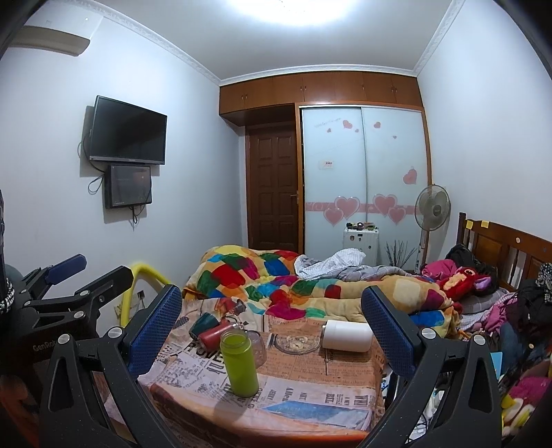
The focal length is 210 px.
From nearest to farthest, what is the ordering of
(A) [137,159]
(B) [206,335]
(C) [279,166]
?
(B) [206,335] < (A) [137,159] < (C) [279,166]

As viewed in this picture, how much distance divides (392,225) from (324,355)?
2.07 meters

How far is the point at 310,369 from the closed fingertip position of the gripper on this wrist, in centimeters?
47.1

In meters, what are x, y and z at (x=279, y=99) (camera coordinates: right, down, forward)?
(0.115, -1.551, 2.234)

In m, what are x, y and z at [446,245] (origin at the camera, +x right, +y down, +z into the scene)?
(1.730, 0.173, 1.553)

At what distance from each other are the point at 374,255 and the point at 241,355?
1924mm

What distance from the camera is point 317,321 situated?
76.5cm

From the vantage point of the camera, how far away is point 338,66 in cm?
190.5

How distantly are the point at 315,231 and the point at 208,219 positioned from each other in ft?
4.11

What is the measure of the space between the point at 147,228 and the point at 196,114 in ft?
4.51

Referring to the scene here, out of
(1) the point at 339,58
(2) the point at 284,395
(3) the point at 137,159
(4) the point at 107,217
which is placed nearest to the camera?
(2) the point at 284,395

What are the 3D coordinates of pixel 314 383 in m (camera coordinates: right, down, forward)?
(0.109, 0.374, 0.406)

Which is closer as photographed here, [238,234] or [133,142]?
[133,142]

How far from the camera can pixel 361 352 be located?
481 millimetres

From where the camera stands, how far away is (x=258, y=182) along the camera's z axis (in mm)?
3167

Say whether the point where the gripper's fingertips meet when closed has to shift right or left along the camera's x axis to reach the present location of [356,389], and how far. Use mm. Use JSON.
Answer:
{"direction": "right", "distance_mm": 202}

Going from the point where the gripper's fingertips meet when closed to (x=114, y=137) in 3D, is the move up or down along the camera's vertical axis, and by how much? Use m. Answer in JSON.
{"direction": "up", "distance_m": 0.637}

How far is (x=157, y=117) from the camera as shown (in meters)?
1.40

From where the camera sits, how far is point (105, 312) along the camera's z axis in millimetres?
1072

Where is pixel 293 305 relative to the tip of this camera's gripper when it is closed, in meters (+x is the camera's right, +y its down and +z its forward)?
(0.109, 0.321, 0.801)

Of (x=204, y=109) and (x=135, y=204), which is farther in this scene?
(x=204, y=109)

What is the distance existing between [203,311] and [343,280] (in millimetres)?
712

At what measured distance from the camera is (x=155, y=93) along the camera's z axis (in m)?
1.39

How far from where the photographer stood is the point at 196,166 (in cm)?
215.0

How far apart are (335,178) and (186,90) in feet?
6.25

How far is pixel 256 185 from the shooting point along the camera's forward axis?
3184 mm

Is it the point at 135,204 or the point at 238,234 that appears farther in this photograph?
the point at 238,234
